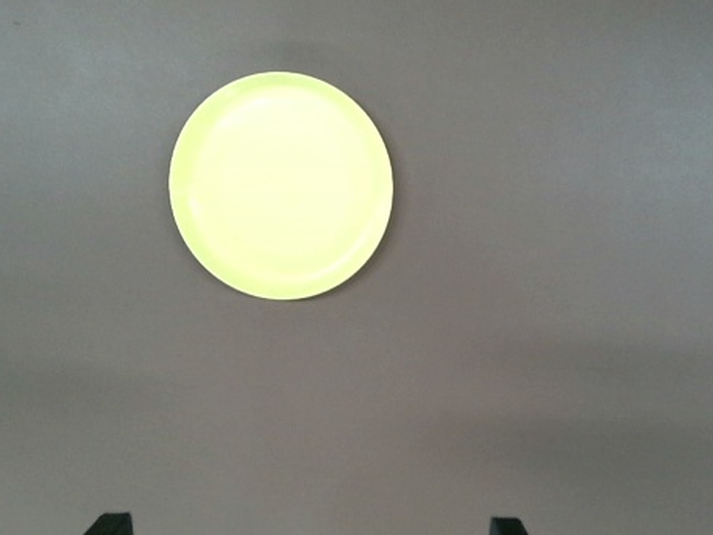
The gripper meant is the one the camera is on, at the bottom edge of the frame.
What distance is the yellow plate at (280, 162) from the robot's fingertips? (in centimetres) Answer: It's 39.2 cm.
